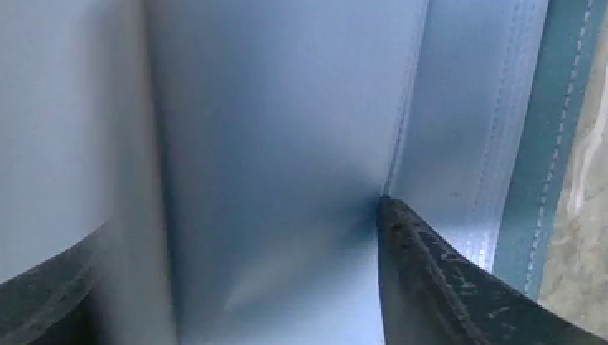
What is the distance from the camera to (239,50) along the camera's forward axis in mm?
127

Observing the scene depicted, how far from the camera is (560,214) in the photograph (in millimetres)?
159

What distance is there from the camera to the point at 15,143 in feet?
0.442

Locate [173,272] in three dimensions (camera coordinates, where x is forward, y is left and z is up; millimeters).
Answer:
(153, 28, -21)

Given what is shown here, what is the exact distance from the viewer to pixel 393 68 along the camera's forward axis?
13.1 centimetres

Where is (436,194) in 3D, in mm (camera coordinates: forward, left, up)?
(149, -27, -4)

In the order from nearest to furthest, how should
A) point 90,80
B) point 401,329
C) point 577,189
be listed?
point 401,329, point 90,80, point 577,189

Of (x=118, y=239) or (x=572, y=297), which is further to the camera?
(x=572, y=297)

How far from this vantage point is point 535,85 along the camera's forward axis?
0.141 metres

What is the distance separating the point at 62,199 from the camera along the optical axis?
143 millimetres

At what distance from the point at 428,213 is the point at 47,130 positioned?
0.078m

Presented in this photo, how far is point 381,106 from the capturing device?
13.4 centimetres

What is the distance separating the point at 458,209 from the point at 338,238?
26mm

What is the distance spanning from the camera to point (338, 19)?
4.93 inches

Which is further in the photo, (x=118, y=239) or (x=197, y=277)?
(x=197, y=277)

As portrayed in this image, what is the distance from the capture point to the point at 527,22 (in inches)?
5.19

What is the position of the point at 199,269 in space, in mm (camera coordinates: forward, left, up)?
(151, 22, -20)

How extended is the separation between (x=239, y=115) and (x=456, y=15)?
44 millimetres

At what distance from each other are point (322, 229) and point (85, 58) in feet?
0.186

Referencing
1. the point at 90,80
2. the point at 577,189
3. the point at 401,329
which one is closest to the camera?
the point at 401,329

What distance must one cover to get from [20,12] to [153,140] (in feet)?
0.111

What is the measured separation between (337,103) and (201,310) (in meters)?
0.056
